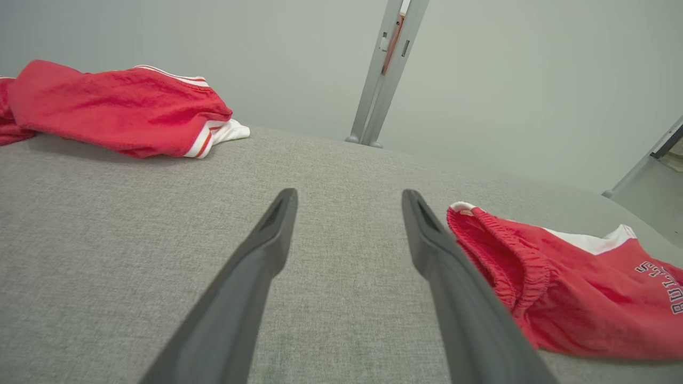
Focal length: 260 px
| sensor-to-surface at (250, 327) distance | 2.5 inches. |
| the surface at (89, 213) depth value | 7.5 inches. |
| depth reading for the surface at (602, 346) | 7.1 inches. |
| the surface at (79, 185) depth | 8.3 inches. |
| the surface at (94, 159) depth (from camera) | 9.4 inches. |
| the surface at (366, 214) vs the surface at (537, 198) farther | The surface at (537, 198). |
